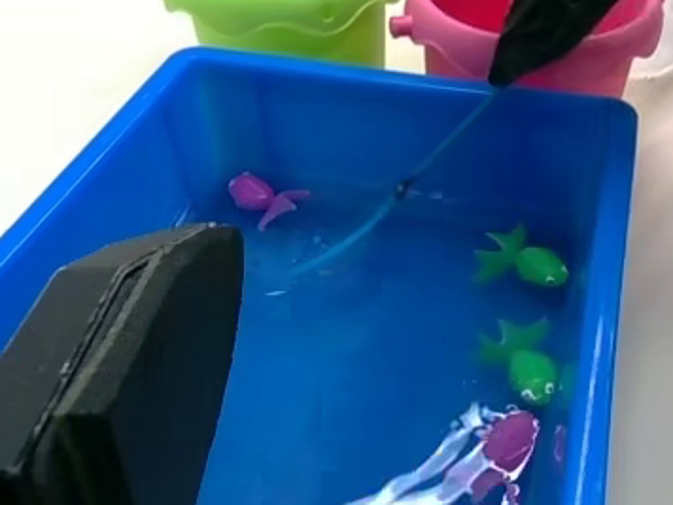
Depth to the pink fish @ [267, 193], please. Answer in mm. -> 333 mm.
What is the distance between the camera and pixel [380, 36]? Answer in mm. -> 350 mm.
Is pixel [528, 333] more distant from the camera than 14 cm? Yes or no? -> Yes.
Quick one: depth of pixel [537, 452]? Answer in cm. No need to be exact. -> 22 cm.
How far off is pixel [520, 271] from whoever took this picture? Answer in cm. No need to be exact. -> 28 cm.
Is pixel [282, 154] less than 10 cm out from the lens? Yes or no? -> No.
